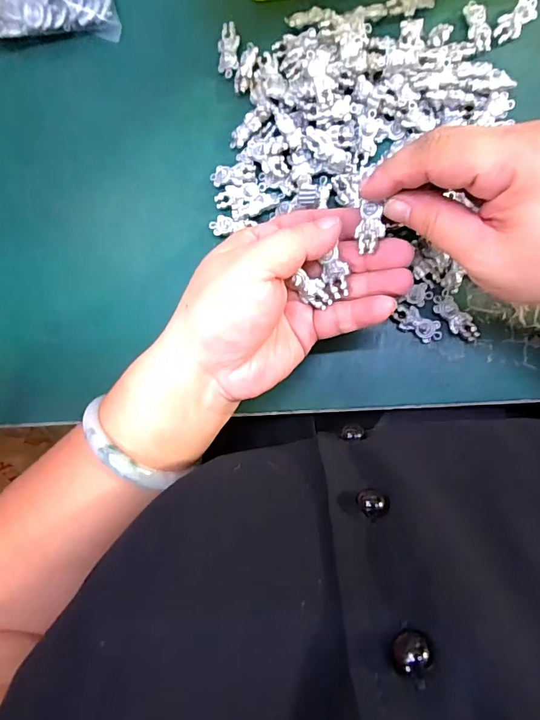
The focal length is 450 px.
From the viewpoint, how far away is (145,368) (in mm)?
222

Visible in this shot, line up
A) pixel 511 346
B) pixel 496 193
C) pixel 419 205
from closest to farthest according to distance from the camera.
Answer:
pixel 496 193 → pixel 419 205 → pixel 511 346

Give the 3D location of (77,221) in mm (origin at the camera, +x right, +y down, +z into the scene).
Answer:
(-133, -96, 313)

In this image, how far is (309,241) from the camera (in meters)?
0.214

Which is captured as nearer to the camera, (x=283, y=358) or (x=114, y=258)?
(x=283, y=358)

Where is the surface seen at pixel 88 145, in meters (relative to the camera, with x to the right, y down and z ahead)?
(-0.127, -0.150, 0.316)

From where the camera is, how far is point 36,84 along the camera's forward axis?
323 mm

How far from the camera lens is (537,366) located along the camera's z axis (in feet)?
0.894

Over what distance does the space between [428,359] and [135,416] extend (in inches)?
6.94

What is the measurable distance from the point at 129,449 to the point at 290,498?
0.303ft

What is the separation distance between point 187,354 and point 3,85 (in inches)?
10.76

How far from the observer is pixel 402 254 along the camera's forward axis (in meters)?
0.225

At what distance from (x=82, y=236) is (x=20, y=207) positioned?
50 mm

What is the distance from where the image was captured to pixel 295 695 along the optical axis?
0.393 feet

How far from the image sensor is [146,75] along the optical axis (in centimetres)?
31.6

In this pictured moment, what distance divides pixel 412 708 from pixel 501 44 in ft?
1.128

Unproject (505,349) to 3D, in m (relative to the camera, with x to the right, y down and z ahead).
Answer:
(0.143, -0.006, 0.275)

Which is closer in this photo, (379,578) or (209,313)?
(379,578)

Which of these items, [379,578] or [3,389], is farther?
[3,389]

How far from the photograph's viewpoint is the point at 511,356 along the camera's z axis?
0.901ft

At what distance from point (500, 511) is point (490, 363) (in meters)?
0.146

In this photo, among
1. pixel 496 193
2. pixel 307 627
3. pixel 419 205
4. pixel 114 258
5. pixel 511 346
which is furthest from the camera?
pixel 114 258

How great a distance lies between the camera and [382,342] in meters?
0.284
